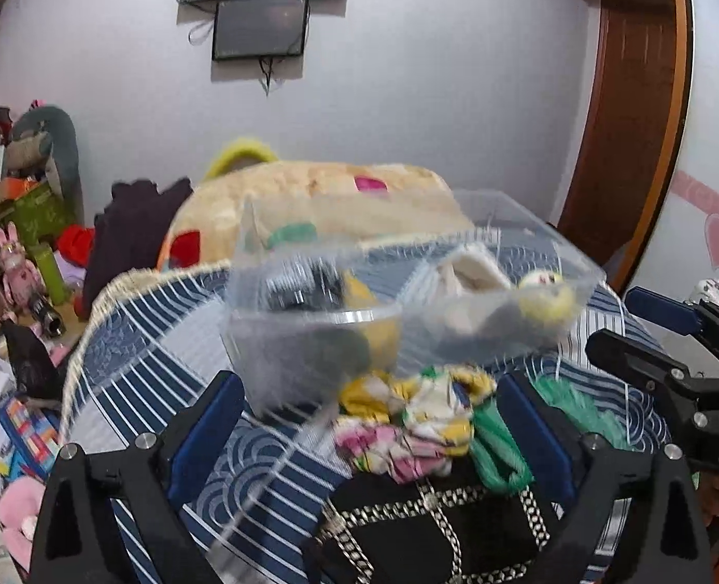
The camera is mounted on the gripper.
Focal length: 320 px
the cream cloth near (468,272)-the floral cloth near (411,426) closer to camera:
the floral cloth
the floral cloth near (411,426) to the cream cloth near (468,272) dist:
12.4cm
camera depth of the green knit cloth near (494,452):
13.1cm
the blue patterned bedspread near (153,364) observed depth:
20.7cm
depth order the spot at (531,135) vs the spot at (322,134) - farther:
the spot at (531,135)
